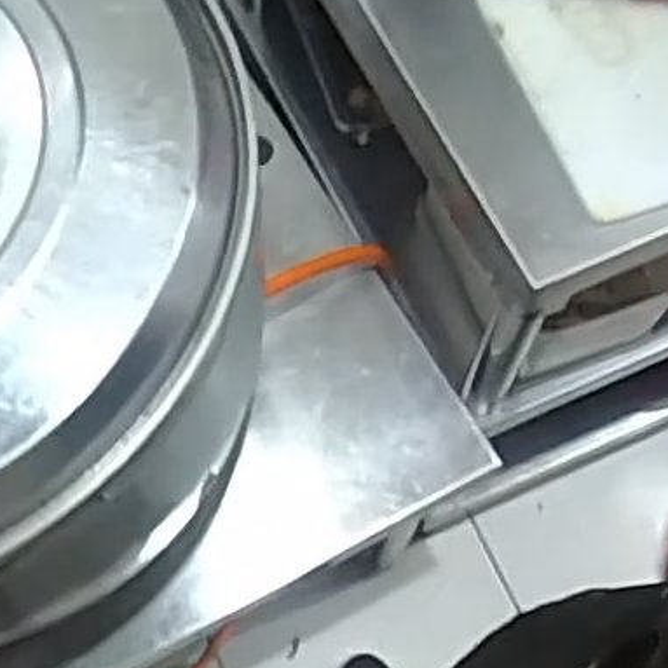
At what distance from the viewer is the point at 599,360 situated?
1.135 meters

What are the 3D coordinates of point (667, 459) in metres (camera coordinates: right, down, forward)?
(0.469, 0.178, 1.615)

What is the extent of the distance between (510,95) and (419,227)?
0.355 m

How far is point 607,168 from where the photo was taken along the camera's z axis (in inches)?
32.30

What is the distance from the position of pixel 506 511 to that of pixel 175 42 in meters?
1.115

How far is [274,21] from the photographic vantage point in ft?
4.435

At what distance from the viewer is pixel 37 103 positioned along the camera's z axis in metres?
0.611

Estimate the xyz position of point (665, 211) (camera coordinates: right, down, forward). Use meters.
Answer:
(0.233, -0.086, 0.810)

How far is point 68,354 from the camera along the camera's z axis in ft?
1.848

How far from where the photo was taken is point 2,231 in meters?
0.581

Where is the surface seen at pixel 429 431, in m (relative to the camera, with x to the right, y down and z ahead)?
(0.086, 0.088, 1.008)

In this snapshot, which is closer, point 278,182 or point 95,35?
point 95,35

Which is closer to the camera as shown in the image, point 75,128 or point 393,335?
point 75,128

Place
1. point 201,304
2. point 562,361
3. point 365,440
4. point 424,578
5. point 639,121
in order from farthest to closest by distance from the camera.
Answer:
1. point 424,578
2. point 562,361
3. point 365,440
4. point 639,121
5. point 201,304

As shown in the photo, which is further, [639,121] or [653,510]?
[653,510]

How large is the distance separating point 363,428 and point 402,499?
0.240 feet

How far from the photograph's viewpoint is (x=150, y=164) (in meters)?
0.606

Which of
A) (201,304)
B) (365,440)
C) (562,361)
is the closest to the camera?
(201,304)

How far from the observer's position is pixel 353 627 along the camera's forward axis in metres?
1.564

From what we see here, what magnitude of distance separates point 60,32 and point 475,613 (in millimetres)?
1175

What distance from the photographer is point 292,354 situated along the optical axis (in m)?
1.033

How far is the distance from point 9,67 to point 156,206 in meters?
0.122

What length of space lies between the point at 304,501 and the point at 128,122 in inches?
18.25
